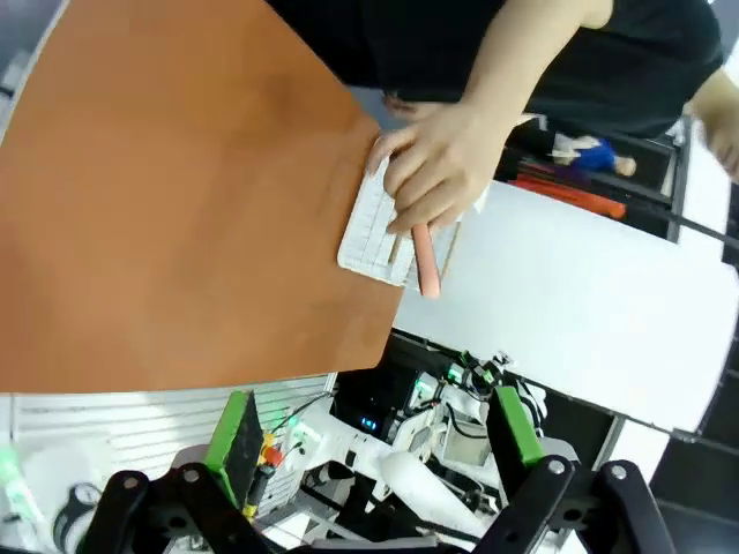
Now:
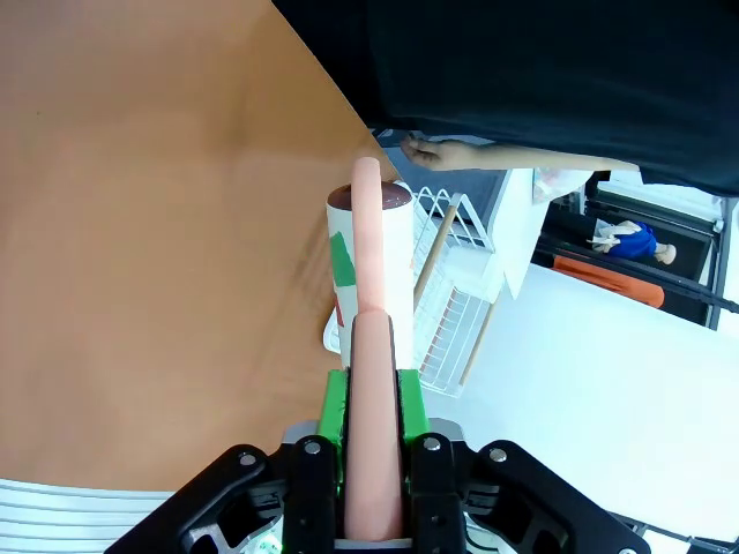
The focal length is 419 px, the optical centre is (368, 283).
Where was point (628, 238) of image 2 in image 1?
[588, 151]
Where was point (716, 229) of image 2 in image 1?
[676, 142]
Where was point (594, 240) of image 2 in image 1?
[553, 154]
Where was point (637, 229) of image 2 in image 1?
[596, 143]
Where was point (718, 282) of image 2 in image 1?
[679, 193]
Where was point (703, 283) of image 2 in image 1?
[665, 193]
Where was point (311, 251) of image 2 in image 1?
[326, 197]
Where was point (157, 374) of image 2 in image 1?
[238, 297]
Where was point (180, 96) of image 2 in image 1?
[243, 108]
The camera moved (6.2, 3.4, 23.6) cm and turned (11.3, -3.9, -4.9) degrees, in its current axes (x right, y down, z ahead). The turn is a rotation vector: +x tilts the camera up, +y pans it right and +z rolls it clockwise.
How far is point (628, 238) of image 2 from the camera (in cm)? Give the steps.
In image 1: (588, 151)
Lens distortion: too large to triangulate
Depth ≈ 291.1 cm
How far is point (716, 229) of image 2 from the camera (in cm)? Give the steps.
In image 1: (676, 142)
Lens distortion: too large to triangulate
Depth ≈ 371.7 cm
